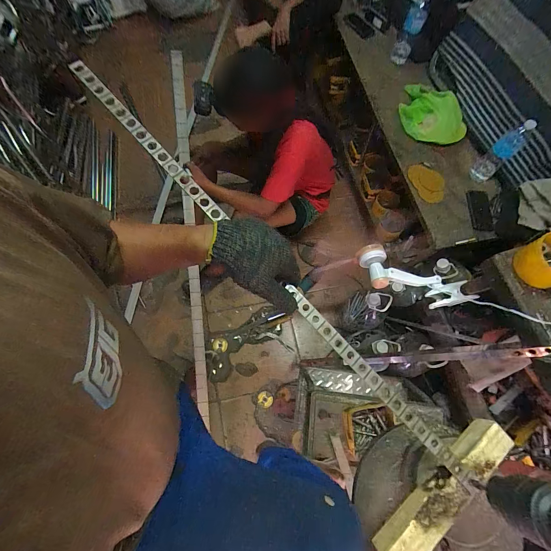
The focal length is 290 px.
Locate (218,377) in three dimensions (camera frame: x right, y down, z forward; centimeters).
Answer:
(-25.7, 45.6, 130.3)

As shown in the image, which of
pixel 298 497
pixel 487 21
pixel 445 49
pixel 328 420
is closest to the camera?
pixel 298 497

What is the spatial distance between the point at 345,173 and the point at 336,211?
195 mm

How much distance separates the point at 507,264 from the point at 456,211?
51.2 cm

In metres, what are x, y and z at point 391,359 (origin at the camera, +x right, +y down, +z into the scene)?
(0.365, 0.263, 0.916)

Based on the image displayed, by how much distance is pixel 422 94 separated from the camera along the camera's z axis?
3.743 feet

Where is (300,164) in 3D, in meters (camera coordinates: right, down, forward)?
(0.083, -0.375, 0.983)

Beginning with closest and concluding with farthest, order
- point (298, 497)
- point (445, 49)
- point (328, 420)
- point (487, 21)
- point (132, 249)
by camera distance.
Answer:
point (132, 249) < point (298, 497) < point (328, 420) < point (487, 21) < point (445, 49)

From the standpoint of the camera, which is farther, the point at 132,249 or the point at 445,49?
the point at 445,49

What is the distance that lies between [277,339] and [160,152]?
1.082m

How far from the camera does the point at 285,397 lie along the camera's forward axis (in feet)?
4.196

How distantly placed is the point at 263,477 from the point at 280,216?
876mm

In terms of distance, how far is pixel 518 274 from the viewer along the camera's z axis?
26.60 inches

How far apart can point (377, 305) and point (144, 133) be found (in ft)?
3.024

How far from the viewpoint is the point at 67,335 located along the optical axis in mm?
215

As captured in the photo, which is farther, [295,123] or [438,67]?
[438,67]

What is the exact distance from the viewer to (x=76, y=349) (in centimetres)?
22.0

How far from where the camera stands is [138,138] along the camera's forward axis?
397 millimetres

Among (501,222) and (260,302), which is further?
(260,302)

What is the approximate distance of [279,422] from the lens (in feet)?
4.064

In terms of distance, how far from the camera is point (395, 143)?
1.202 metres

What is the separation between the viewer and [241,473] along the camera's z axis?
19.11 inches

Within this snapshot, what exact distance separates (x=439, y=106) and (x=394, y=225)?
0.458 meters
